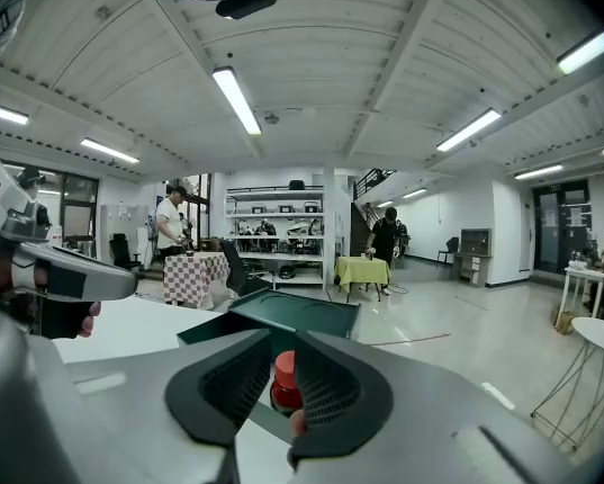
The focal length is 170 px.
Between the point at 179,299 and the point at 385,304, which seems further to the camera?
the point at 385,304

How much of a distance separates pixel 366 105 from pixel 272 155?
2.246m

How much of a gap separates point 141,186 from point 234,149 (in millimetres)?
3309

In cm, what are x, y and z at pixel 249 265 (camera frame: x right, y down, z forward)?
(-106.1, 46.2, 329.0)

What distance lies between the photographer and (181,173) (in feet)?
11.841

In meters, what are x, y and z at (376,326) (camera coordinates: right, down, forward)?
(0.892, 0.988, 1.810)

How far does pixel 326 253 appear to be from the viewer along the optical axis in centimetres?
347.3

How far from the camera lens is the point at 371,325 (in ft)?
6.043

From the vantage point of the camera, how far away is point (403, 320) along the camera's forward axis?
6.329 feet

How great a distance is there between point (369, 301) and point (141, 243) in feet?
17.508

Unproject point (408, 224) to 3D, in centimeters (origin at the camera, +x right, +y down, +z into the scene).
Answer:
(379.1, -64.0, 559.1)

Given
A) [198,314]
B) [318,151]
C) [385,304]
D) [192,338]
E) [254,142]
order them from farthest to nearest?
[318,151] > [254,142] > [385,304] > [198,314] > [192,338]

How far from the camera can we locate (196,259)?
5.699 feet

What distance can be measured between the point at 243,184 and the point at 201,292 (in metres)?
4.947

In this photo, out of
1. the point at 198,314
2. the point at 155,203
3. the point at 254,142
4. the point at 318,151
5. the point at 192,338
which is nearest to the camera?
the point at 192,338

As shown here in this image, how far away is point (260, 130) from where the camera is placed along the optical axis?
2149 mm

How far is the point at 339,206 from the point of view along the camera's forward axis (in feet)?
17.802

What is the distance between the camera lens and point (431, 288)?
9.988ft

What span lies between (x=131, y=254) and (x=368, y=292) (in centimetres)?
545.6

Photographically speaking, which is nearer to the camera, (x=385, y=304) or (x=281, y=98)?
(x=281, y=98)

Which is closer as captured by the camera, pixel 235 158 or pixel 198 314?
pixel 198 314

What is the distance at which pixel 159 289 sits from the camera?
2.515 metres

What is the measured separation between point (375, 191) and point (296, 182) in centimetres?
366.5
